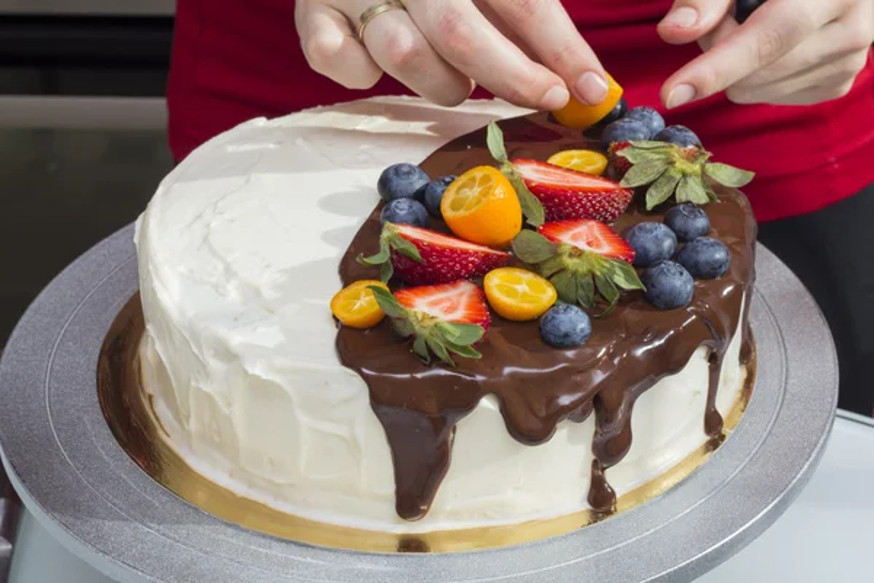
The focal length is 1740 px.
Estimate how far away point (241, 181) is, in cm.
68.1
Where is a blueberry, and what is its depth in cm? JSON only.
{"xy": [565, 327], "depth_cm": 57.6}
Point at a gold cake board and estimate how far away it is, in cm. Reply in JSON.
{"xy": [296, 528], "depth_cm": 60.0}
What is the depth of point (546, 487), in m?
0.60
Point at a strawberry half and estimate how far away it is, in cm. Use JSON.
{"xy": [430, 257], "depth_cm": 59.5}
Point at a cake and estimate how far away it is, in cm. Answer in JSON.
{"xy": [367, 382], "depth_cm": 57.6}
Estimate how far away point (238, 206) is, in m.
0.66
